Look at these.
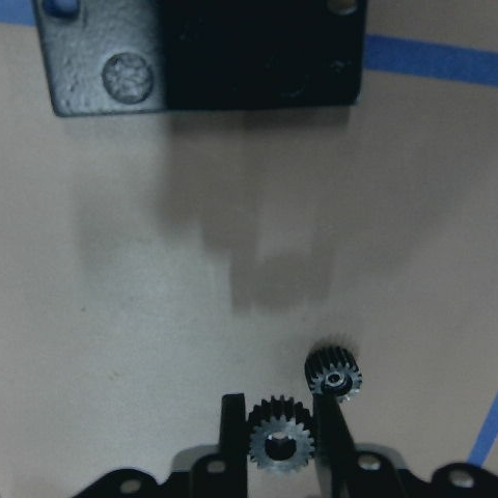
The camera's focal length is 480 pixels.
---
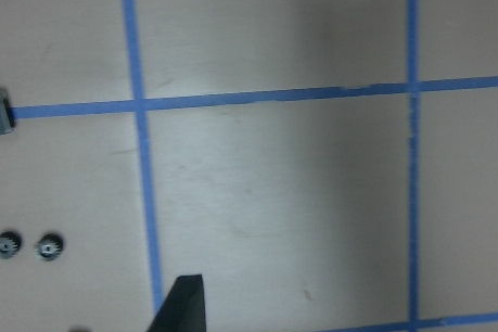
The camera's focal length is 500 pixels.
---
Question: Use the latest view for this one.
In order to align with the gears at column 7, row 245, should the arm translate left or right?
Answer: left

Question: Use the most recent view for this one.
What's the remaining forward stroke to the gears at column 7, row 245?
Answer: 0.266 m

